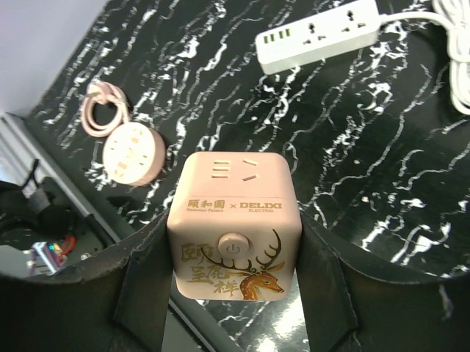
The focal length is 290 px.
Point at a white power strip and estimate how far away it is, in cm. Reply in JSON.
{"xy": [341, 29], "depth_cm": 36.9}
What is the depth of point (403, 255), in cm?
33.6
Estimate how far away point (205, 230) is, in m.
0.11
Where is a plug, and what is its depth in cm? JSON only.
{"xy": [233, 225], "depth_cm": 11.4}
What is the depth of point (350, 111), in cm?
38.0
